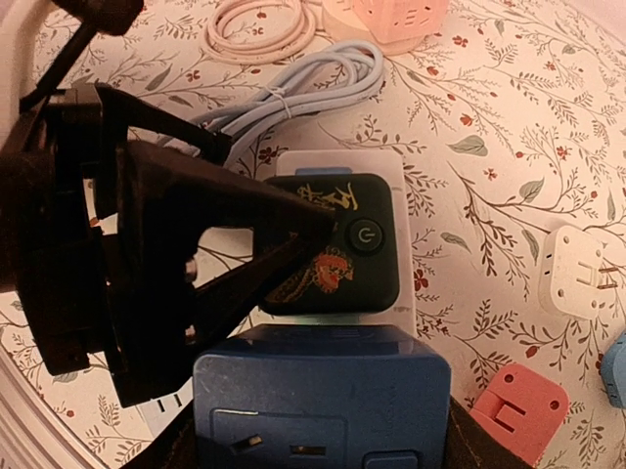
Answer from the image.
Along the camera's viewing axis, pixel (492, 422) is 16.0cm out.
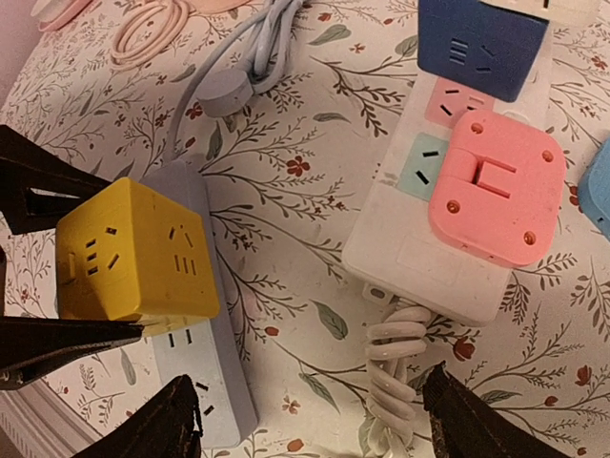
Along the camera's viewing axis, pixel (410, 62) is 19.7cm out.
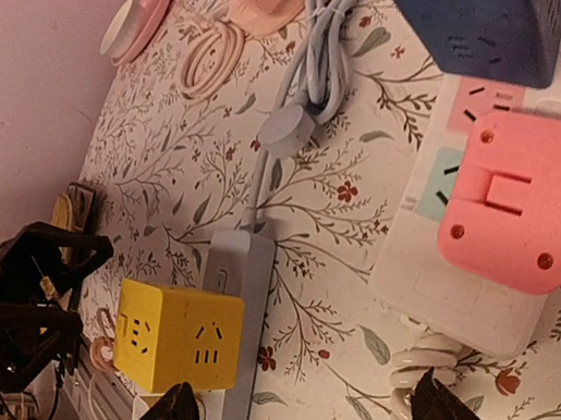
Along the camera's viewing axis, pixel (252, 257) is 23.8cm out.
